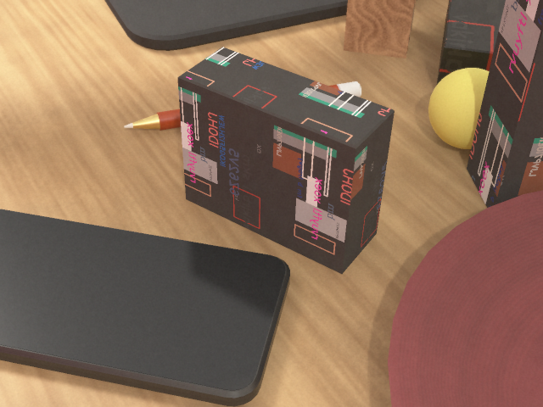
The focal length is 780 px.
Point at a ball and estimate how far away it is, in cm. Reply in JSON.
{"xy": [457, 106], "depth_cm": 36.7}
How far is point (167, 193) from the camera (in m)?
0.362
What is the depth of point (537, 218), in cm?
32.3
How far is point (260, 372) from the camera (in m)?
0.277
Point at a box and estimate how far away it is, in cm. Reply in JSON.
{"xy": [284, 155], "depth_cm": 30.5}
